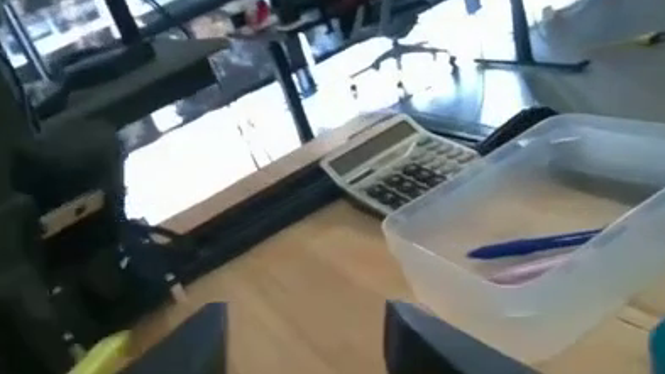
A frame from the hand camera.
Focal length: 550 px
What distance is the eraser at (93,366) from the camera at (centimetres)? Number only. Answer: 14.4
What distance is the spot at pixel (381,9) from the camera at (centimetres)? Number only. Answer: 357.7
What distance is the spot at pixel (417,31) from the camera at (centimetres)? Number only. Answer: 371.7
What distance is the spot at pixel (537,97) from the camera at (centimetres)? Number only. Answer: 288.2
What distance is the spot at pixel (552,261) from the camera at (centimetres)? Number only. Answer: 40.1
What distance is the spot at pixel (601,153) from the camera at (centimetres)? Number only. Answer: 44.5
